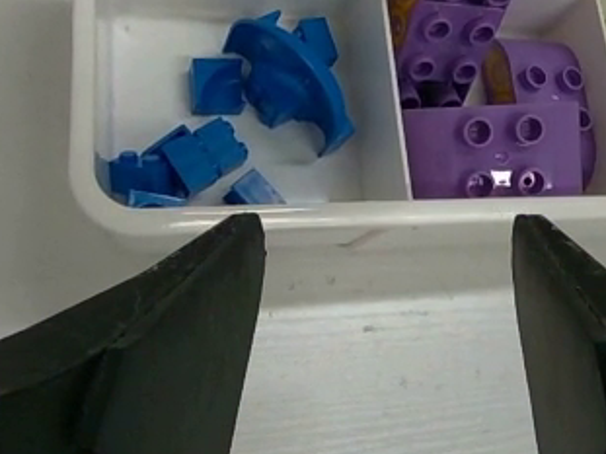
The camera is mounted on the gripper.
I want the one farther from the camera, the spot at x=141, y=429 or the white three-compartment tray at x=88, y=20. The white three-compartment tray at x=88, y=20 is more distant.
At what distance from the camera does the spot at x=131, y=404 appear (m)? Around 0.087 meters.
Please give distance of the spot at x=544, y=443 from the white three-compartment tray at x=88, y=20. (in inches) Estimated: 5.5 inches.
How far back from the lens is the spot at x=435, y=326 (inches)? The camera is 10.2 inches from the spot at x=435, y=326.
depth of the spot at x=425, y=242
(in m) The depth is 0.255 meters.
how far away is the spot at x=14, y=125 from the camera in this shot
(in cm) The camera is 23.8 centimeters from the spot at x=14, y=125.
